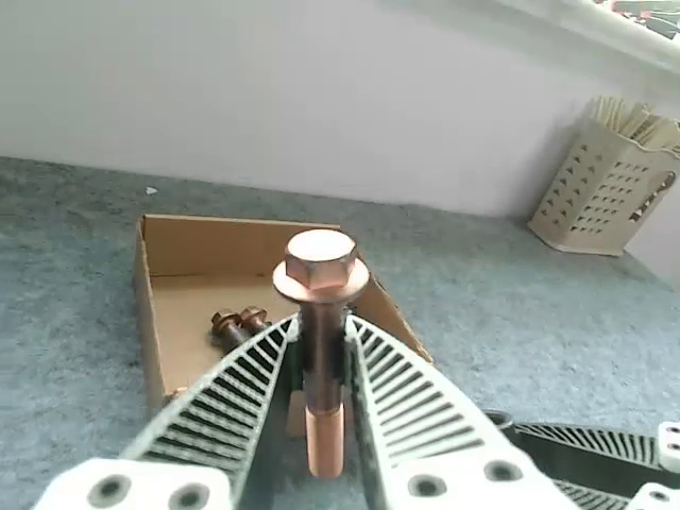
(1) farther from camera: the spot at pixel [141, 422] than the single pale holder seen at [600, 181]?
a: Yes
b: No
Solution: b
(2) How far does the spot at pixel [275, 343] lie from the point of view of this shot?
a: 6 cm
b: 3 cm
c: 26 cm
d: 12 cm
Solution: d
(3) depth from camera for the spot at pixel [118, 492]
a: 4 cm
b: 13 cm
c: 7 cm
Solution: c
